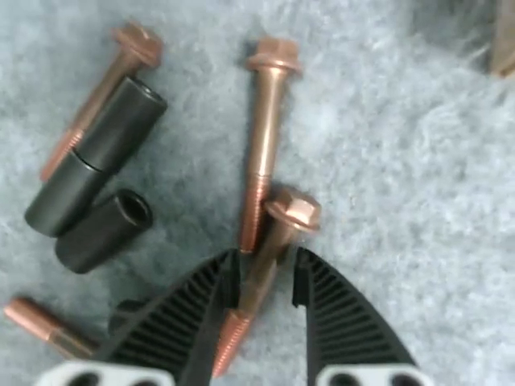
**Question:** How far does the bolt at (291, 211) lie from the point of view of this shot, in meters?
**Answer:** 0.117 meters

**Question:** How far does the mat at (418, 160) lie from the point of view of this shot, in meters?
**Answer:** 0.118 meters

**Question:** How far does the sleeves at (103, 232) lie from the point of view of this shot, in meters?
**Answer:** 0.129 meters

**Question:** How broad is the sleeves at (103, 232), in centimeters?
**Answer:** 1.8 centimeters

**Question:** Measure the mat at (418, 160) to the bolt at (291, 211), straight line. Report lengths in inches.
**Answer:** 1.7 inches

